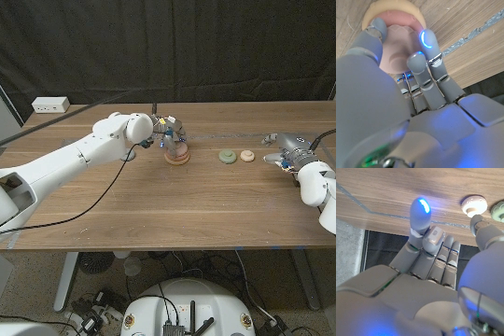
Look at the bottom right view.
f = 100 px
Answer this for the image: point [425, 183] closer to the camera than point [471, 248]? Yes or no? Yes.
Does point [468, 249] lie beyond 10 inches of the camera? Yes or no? Yes.
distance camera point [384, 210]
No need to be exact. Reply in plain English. The depth at point [384, 210] is 13 inches.
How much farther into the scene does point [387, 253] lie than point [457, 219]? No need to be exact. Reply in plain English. Point [387, 253] is more remote from the camera than point [457, 219] by 15 inches.
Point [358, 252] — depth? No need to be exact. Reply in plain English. Point [358, 252] lies at roughly 27 inches from the camera.
